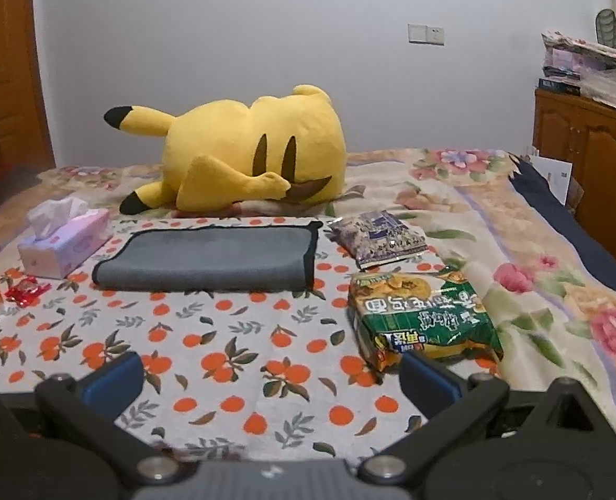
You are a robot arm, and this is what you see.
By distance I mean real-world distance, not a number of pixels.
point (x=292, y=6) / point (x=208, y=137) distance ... 120.5 cm
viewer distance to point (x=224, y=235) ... 61.6 cm
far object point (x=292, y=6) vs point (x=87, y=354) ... point (x=292, y=6)
